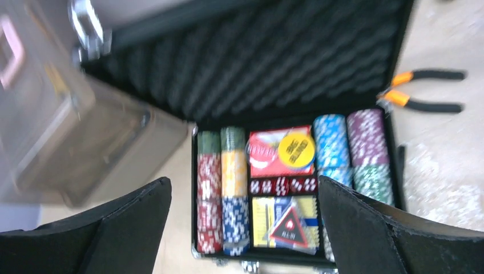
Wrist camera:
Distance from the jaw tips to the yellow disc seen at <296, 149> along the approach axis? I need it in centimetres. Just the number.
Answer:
14.1
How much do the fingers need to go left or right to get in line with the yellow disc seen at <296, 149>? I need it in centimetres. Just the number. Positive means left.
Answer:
-7.0
